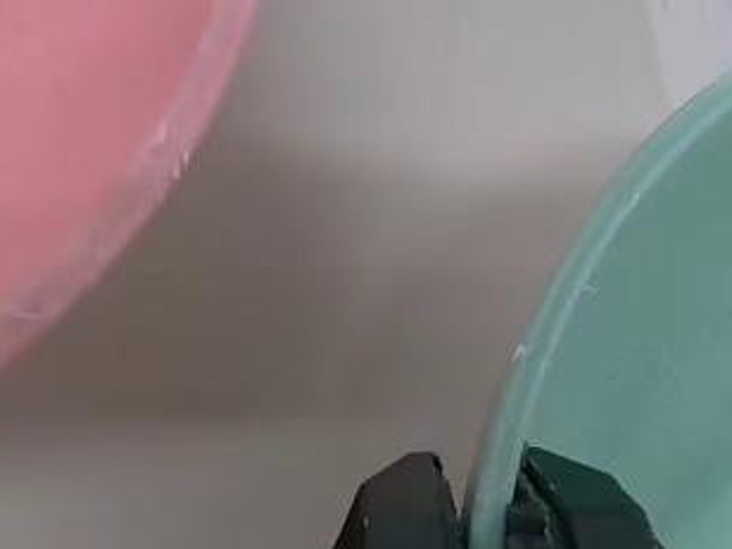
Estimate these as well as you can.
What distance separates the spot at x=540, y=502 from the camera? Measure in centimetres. 7.6 cm
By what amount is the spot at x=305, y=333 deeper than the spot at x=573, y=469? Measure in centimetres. 5.6 cm
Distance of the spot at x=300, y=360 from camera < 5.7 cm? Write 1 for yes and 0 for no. 0
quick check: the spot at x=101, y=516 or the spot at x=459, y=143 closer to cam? The spot at x=101, y=516
